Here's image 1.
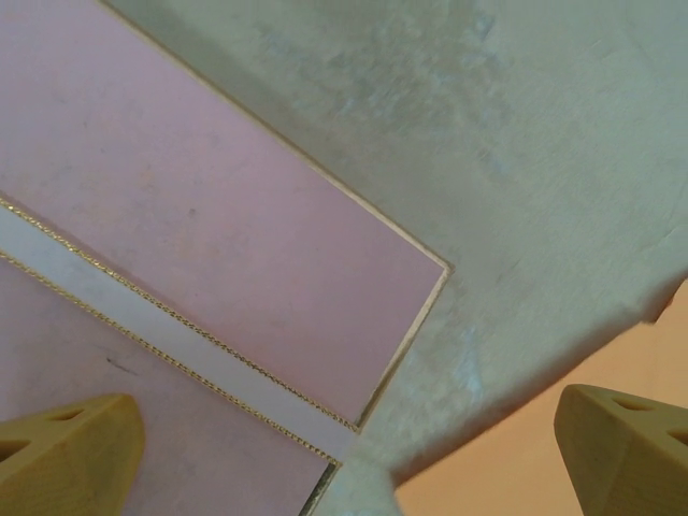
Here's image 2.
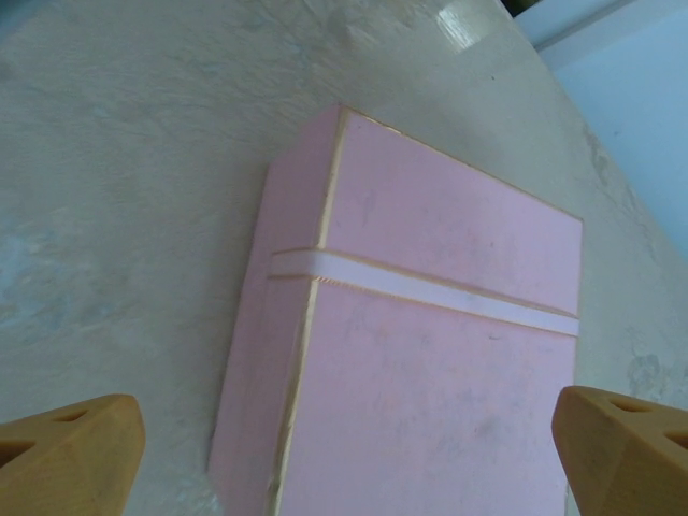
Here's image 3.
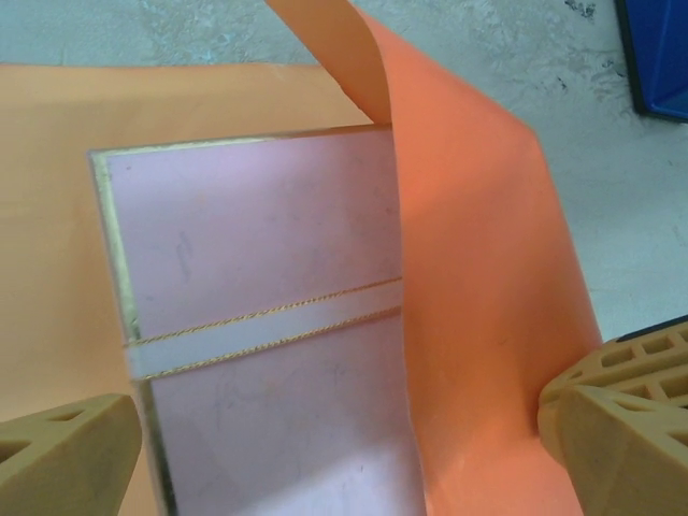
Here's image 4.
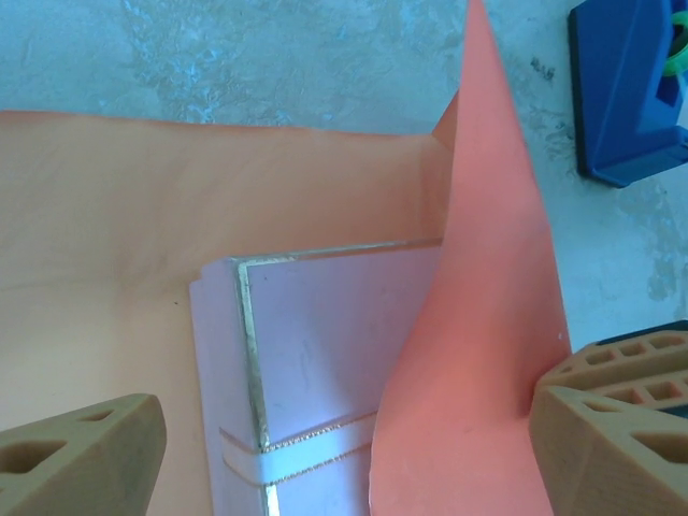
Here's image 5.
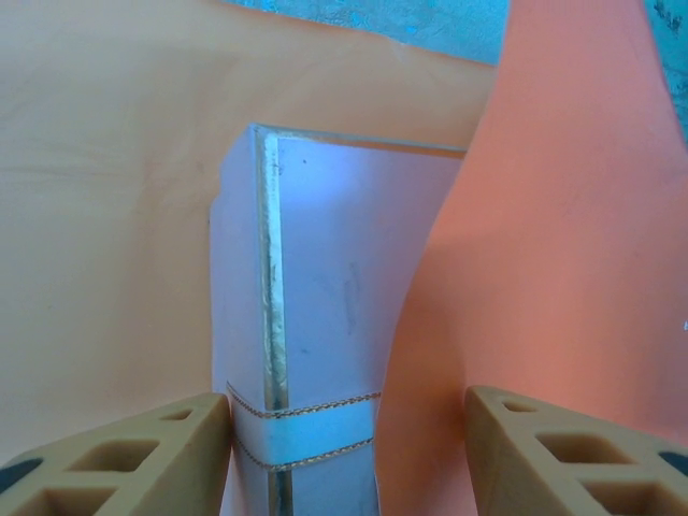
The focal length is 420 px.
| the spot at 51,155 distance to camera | 12 cm. |
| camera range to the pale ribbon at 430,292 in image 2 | 15 cm. |
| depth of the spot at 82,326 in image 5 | 12 cm. |
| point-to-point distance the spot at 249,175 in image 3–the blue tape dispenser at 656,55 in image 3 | 34 cm. |
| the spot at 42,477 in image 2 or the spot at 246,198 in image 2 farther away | The spot at 246,198 in image 2. |
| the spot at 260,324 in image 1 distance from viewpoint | 10 cm. |
